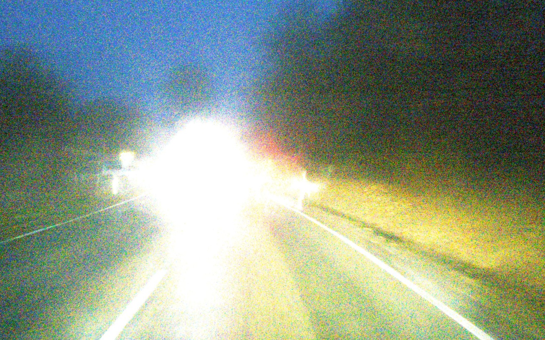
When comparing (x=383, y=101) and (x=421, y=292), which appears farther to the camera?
(x=383, y=101)

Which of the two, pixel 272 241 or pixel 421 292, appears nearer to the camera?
pixel 421 292

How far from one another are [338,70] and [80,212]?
1927 centimetres

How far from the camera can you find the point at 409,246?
34.4ft

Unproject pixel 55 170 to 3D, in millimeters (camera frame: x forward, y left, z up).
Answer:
(69340, 27070, -58)

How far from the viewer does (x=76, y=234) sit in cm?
1309

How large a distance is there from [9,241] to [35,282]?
470 centimetres

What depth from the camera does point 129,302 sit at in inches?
258

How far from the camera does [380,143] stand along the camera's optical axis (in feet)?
89.6

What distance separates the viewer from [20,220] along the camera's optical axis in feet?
49.3

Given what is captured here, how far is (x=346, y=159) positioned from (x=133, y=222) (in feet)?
65.6

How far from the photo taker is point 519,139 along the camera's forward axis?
15.0 meters

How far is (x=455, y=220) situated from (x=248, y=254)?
4.99 meters

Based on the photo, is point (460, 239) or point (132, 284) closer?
point (132, 284)

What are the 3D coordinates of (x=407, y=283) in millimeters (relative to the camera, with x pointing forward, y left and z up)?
(7710, -1882, -1513)

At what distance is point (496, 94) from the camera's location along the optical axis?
1759 cm

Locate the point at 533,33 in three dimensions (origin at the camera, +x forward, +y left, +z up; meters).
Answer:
(15.92, -7.54, 3.75)

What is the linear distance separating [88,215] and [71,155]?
1030cm

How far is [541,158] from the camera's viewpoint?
41.0 feet

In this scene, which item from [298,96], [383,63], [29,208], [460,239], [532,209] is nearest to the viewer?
[532,209]

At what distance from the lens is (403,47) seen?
71.9ft

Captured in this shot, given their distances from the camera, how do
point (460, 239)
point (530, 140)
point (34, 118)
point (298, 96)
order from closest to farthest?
point (460, 239)
point (530, 140)
point (34, 118)
point (298, 96)

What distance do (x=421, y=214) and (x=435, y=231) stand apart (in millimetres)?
2404
